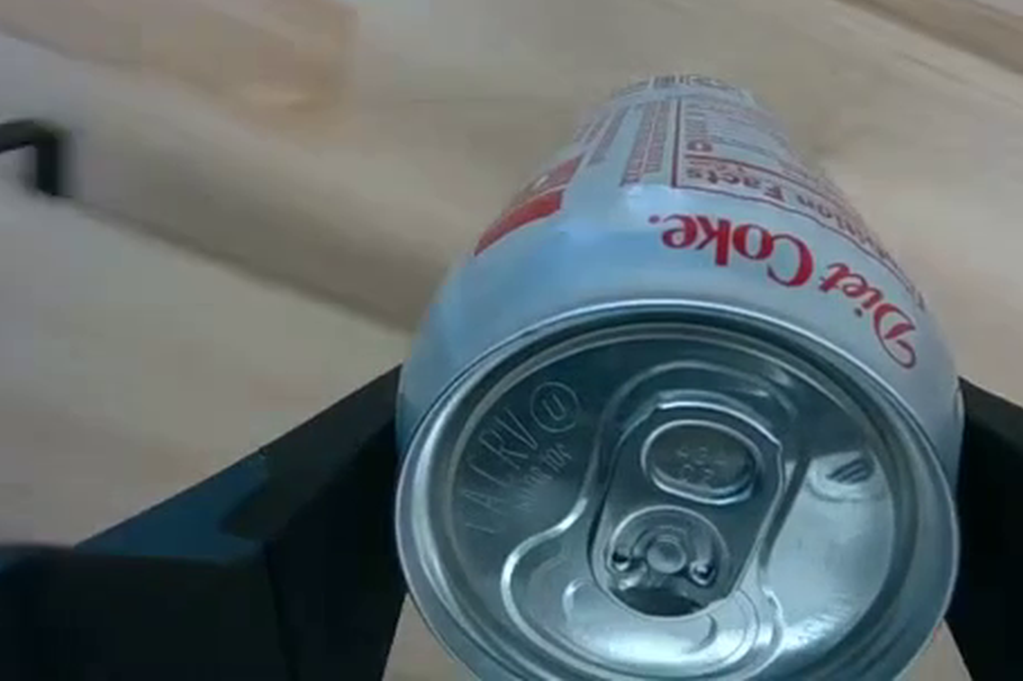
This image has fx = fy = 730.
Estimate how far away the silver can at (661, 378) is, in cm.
7.8
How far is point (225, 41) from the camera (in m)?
0.202
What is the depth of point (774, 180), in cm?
8.5
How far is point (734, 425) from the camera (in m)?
0.071
